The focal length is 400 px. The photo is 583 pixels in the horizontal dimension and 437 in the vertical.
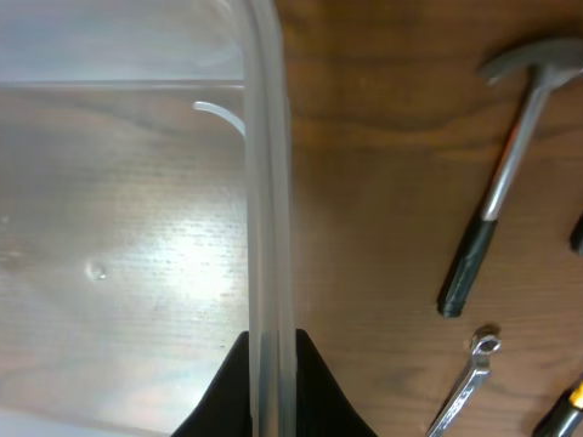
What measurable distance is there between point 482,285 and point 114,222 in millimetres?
254

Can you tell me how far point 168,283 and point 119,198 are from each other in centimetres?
6.8

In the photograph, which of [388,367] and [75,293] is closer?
[75,293]

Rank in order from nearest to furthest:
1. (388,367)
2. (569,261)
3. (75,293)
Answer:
(75,293) → (569,261) → (388,367)

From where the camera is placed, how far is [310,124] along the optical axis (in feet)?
0.710

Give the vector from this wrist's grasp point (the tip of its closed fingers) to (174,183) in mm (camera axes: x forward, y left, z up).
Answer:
(131, 62, 55)

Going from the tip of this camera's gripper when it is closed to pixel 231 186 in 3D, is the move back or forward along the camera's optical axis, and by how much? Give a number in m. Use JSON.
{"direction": "forward", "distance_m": 0.135}

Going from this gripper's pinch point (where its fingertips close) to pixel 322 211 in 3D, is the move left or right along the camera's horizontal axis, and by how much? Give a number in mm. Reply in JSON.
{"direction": "right", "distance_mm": 25}

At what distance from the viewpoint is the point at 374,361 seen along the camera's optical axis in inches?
12.57

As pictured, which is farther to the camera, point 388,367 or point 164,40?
point 388,367

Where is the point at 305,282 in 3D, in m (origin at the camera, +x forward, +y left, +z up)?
(0.271, -0.009, -0.044)

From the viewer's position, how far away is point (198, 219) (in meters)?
0.239

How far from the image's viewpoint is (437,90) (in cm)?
21.5

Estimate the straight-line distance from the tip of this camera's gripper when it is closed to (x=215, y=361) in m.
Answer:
0.229

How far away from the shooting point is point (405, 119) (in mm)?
221

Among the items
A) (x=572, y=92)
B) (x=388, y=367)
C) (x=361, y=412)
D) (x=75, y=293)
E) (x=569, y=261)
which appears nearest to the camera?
(x=572, y=92)

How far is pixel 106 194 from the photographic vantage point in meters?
0.226

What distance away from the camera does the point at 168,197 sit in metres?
0.230

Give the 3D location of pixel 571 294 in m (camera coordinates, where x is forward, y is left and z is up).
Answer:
(0.301, -0.204, -0.056)

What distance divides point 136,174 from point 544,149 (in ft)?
0.781

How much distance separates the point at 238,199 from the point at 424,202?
11.4 centimetres

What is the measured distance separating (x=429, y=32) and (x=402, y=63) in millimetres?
19

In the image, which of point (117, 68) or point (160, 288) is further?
point (160, 288)

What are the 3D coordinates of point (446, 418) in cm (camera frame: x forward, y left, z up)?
(36.0, -13.8, -17.9)

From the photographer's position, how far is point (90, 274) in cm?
25.2

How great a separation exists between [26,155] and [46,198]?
1.07 inches

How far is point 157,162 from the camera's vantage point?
21.9 cm
